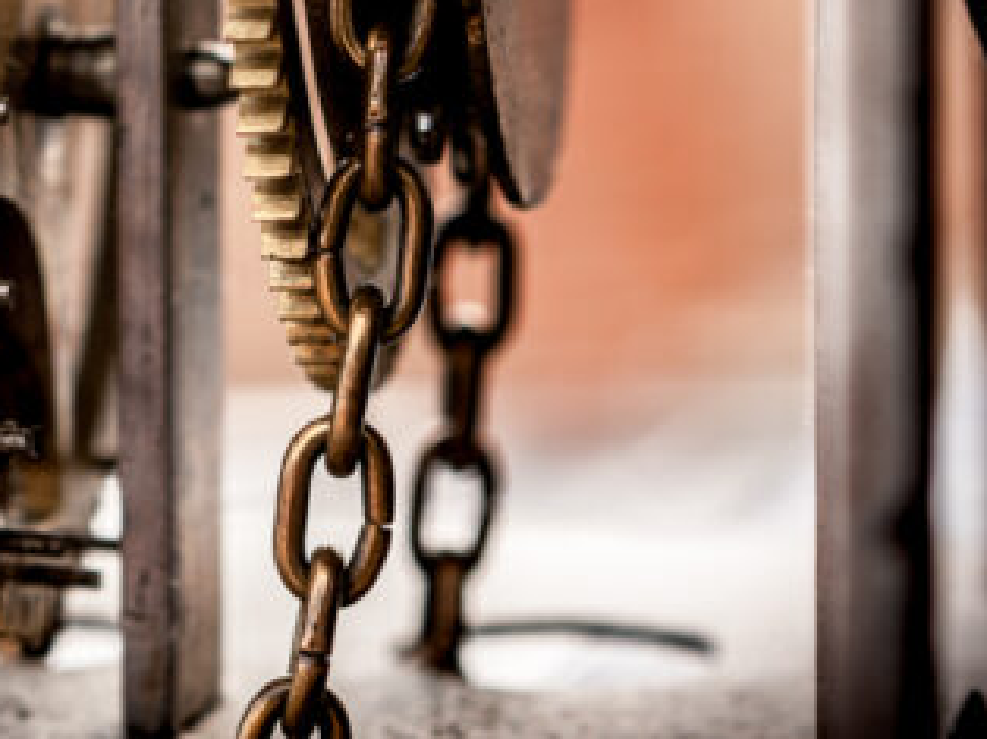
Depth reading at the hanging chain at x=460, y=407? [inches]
15.6

